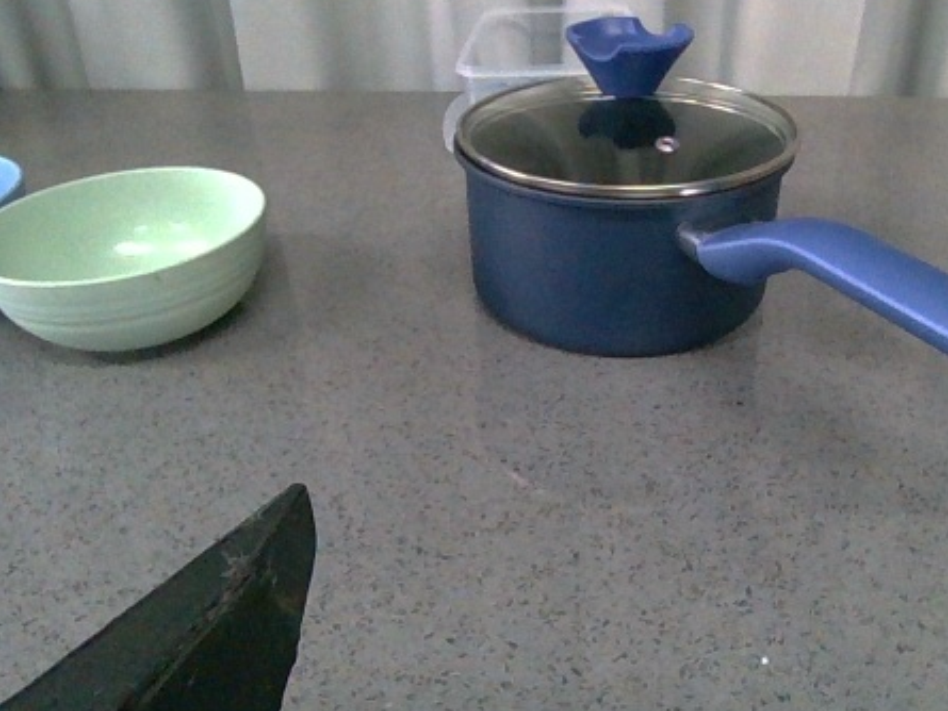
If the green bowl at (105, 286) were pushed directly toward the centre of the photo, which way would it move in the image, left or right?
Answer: right
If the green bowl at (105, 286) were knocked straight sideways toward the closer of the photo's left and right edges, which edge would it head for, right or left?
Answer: left
